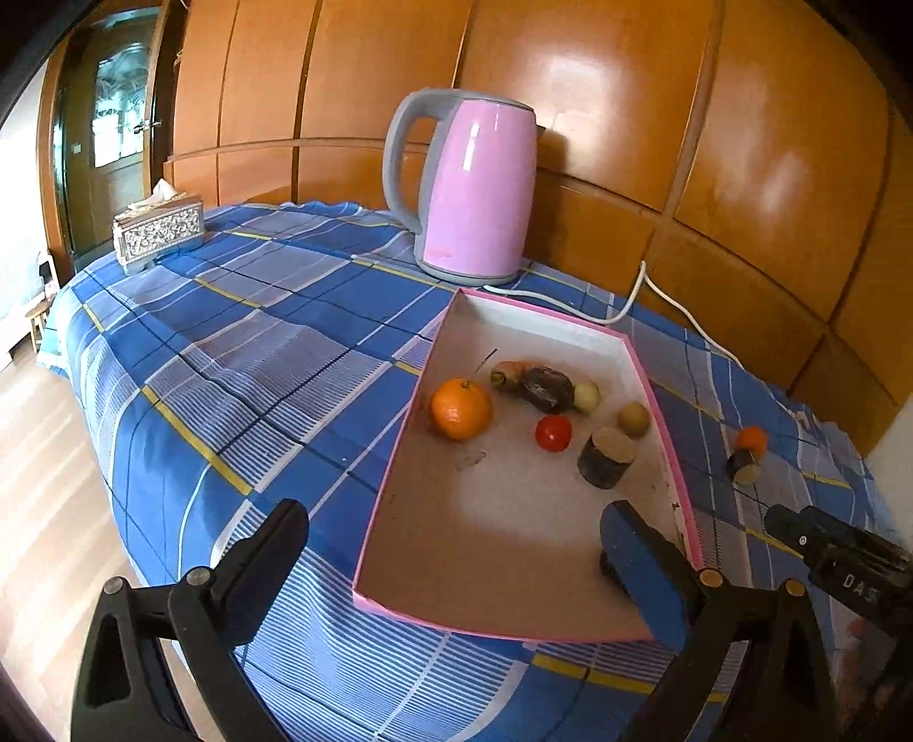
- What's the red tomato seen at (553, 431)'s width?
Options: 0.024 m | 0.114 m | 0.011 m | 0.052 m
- 0.024 m
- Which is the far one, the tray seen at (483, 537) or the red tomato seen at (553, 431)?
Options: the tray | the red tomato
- the red tomato
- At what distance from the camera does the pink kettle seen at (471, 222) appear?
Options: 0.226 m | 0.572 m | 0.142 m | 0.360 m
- 0.360 m
